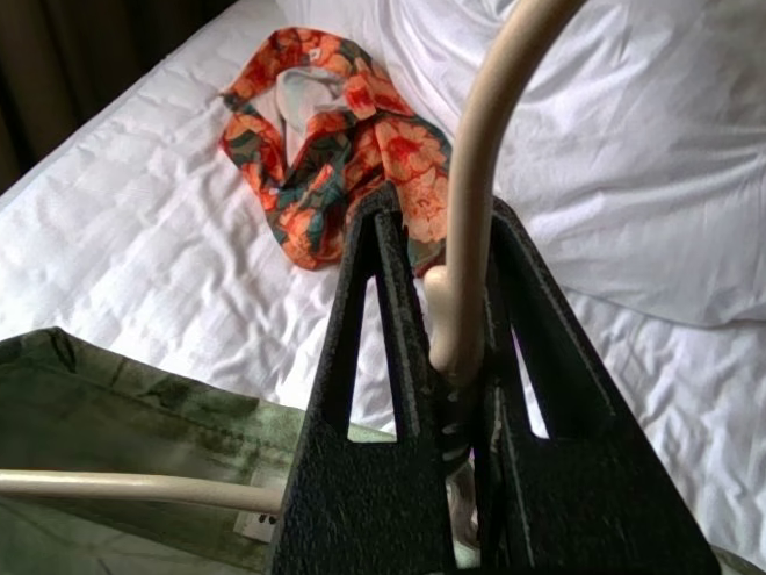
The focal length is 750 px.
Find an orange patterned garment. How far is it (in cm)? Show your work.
Pixel: (323, 137)
Opposite edges: (270, 227), (404, 101)
Size in pixels = sqrt((404 - 270)^2 + (227 - 101)^2) = 184 px
Actual size ≈ 23.1 cm
Distance from the camera = focal length * actual size / size in pixels = 750 * 23.1 / 184 = 94.2 cm
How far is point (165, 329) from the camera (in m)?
0.827
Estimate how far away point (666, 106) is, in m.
0.776
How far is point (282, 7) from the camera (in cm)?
120.0
